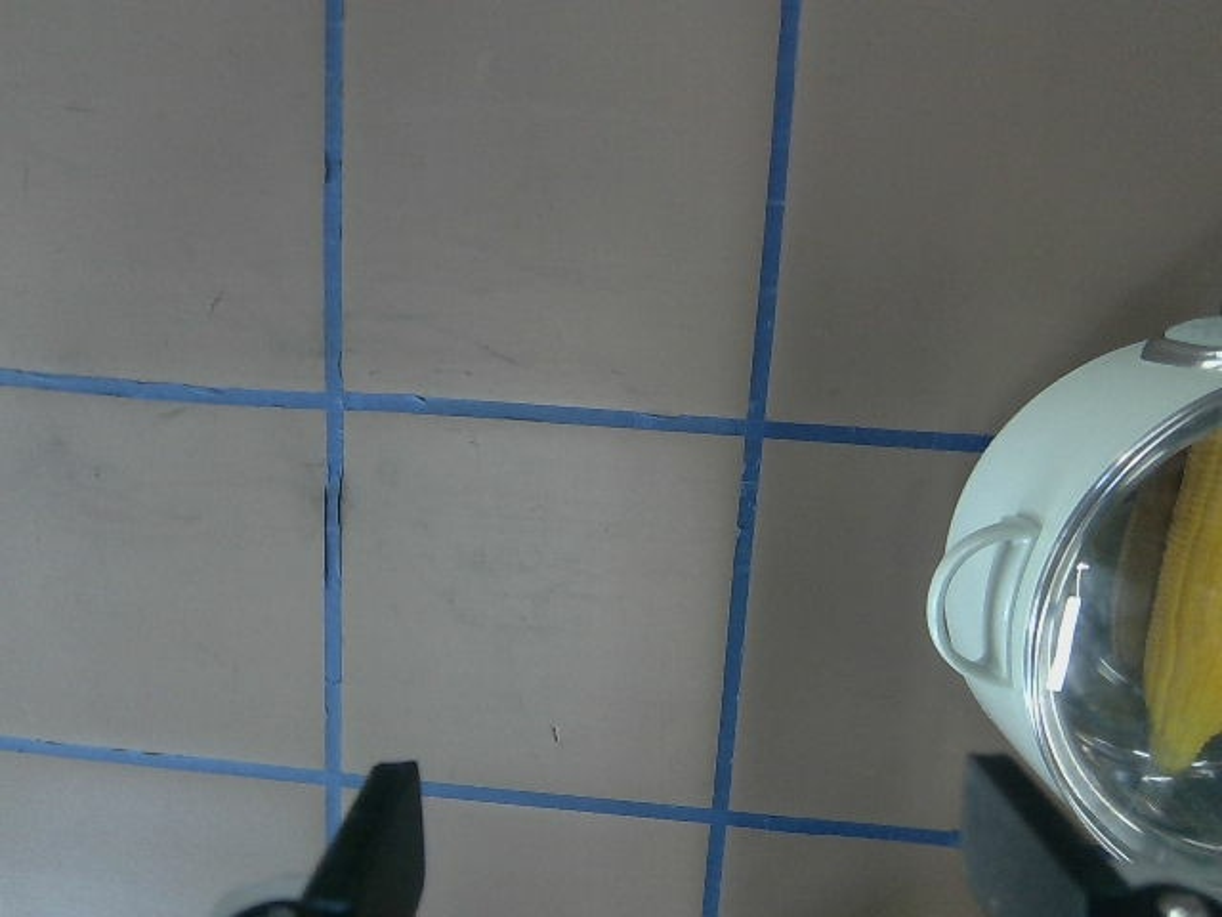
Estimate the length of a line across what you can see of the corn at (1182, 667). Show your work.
True size ≈ 14.4 cm
Edge pixels: (1182, 482), (1182, 768)
Size in pixels = 768 - 482 = 286 px
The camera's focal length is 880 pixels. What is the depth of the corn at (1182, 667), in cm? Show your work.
Distance from the camera = focal length * true size / size in pixels = 880 * 14.4 / 286 = 44.3 cm
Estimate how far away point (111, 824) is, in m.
0.572
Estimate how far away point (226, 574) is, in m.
0.533
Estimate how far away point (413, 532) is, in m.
0.518
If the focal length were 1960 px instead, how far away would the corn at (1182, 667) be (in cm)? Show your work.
Distance from the camera = focal length * true size / size in pixels = 1960 * 14.4 / 286 = 98.7 cm
